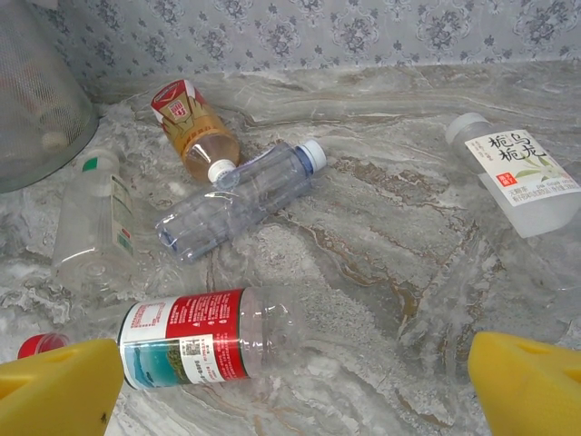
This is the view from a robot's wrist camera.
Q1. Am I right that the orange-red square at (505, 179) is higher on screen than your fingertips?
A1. Yes.

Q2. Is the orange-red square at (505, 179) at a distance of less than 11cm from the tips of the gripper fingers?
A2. No.

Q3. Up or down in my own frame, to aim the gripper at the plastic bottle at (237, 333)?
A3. down

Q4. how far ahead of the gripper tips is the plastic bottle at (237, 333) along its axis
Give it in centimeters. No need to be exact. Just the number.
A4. 12

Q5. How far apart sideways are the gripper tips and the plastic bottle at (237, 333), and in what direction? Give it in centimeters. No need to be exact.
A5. left 4

